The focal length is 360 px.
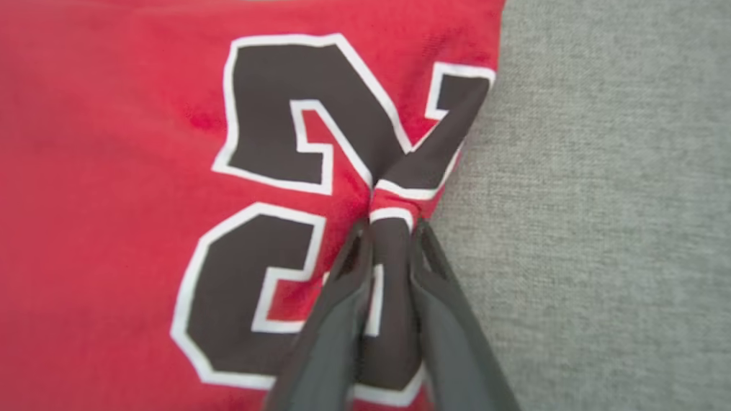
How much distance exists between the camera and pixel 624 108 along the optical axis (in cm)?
10.3

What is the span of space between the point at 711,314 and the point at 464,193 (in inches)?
2.67

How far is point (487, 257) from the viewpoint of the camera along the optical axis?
0.097 meters

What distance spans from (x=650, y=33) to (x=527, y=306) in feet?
0.321

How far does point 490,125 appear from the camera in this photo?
10.8cm

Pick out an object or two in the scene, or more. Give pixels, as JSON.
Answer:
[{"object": "garment", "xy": [94, 180]}]

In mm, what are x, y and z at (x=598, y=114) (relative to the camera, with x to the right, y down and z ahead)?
(70, -27, 103)

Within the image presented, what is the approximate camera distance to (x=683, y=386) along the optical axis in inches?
3.19

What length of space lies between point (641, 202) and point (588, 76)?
0.139 ft

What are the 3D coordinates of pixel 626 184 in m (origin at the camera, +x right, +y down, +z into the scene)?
(0.073, -0.006, 0.096)

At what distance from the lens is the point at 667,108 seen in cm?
10.0

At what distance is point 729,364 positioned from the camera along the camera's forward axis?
8.0 cm

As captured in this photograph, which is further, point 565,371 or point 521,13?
point 521,13

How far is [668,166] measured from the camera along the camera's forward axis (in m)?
0.095

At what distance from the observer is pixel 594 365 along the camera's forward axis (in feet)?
0.282
